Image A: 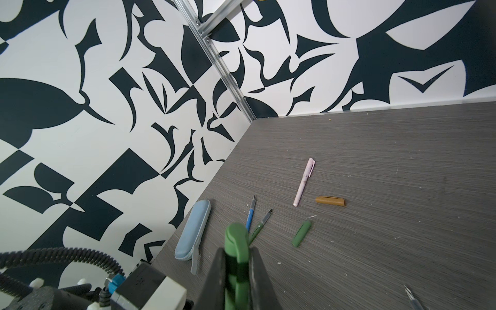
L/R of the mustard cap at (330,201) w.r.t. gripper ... right
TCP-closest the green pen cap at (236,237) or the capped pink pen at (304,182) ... green pen cap
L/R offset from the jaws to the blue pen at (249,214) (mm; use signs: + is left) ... -40
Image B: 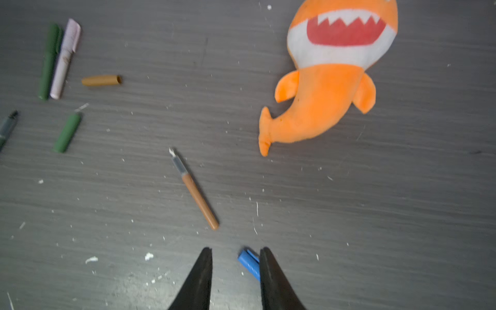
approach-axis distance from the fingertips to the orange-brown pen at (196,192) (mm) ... 130
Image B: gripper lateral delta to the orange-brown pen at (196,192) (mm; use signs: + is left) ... +53
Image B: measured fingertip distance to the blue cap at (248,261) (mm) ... 140
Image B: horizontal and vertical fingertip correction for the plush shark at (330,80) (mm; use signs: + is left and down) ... -113, -71
